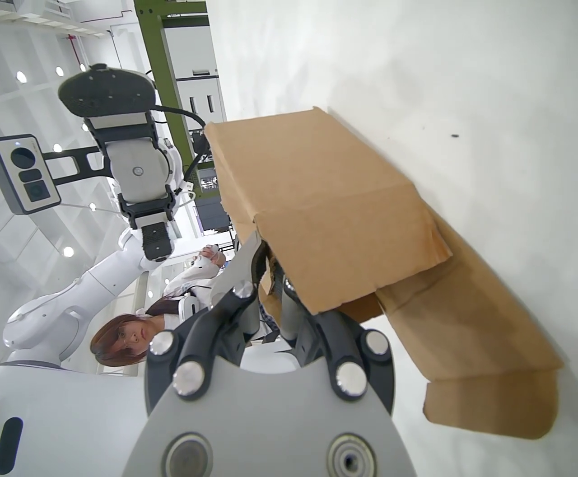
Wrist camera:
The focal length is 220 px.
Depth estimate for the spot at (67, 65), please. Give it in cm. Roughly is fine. Depth: 476 centimetres.
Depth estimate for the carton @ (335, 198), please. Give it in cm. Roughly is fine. Depth: 9 centimetres.
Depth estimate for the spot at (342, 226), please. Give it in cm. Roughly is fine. Depth: 8 centimetres.
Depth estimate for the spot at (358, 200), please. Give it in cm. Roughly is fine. Depth: 8 centimetres.
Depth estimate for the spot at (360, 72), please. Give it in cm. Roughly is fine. Depth: 10 centimetres.
